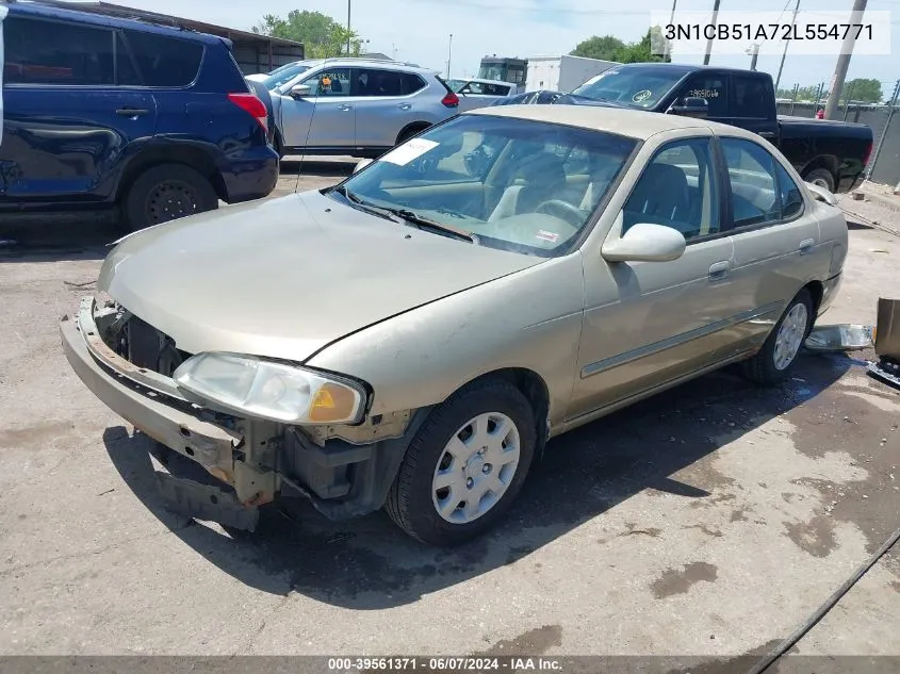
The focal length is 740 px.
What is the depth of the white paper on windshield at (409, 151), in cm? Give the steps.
Edge pixels: (378, 160), (439, 143)
Physical span ~ 35.1 cm
Span in pixels = sqrt((439 - 378)**2 + (160 - 143)**2) = 63 px
Depth = focal length * physical span / span in pixels = 740 * 35.1 / 63 = 412.3 cm
